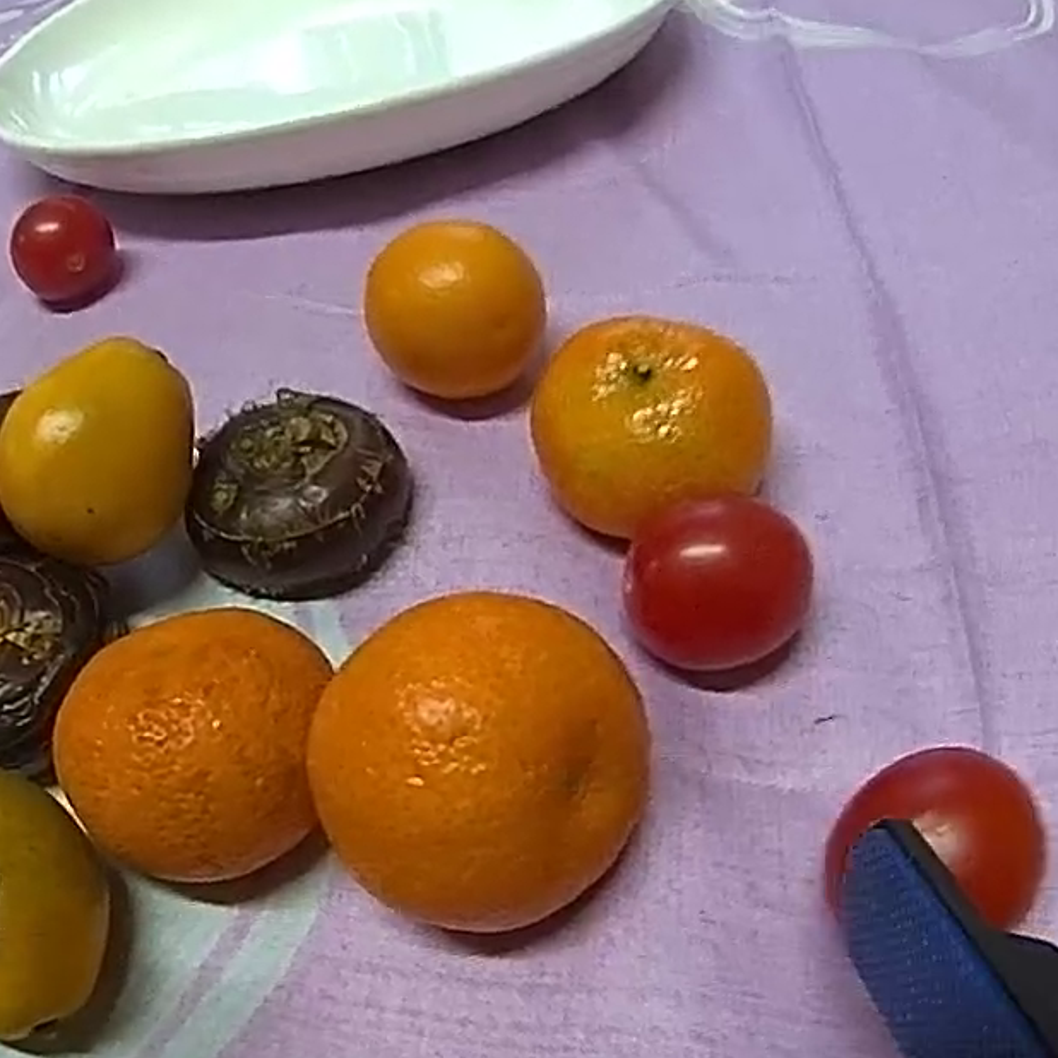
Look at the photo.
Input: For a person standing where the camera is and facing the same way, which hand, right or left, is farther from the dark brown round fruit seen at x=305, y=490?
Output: Right
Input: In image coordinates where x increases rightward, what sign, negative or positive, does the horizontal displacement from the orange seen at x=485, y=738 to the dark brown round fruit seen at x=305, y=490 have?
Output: Negative
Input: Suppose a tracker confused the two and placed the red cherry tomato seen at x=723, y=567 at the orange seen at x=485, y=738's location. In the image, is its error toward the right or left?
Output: Left
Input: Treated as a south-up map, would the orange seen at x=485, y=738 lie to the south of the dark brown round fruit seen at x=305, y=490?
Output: No
